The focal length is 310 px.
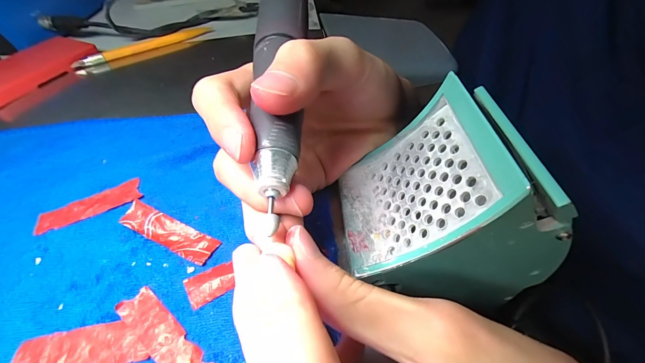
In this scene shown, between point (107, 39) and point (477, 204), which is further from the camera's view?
point (107, 39)

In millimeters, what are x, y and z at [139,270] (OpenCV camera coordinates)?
(-97, 47, 163)

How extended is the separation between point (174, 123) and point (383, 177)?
0.167 metres

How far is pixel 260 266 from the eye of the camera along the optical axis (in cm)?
9.4

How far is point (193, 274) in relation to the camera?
6.30 inches

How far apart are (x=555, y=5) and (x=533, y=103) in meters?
0.062

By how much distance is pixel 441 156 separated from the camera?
0.151 meters

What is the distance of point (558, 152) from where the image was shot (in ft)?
0.649

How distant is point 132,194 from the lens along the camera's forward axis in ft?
0.631

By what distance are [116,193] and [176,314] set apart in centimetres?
9.4

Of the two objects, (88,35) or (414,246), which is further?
(88,35)

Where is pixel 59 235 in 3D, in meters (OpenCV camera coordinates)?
(-0.152, 0.031, 0.178)

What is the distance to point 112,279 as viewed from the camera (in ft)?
0.525

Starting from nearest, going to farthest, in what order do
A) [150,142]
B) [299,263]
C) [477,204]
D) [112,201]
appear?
[299,263]
[477,204]
[112,201]
[150,142]

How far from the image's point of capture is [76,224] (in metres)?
0.182

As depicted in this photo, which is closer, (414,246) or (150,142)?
(414,246)

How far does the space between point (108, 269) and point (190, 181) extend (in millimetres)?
67

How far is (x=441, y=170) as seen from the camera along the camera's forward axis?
148 millimetres

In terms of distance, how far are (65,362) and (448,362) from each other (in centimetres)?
15.9

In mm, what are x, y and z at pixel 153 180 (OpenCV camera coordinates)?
(-110, -1, 200)

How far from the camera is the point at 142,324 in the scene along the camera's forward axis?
14.5 centimetres

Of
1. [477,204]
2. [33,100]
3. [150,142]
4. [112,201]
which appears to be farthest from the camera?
[33,100]

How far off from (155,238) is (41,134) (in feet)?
0.516
